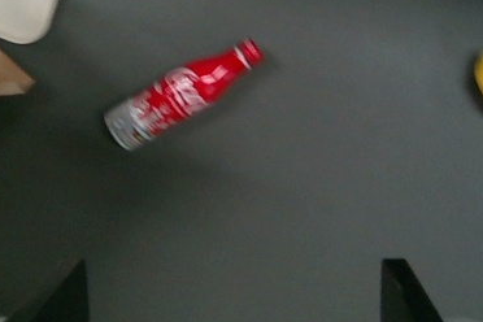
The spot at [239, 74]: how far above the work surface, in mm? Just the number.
26
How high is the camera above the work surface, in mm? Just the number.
593
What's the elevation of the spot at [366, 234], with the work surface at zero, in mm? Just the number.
0
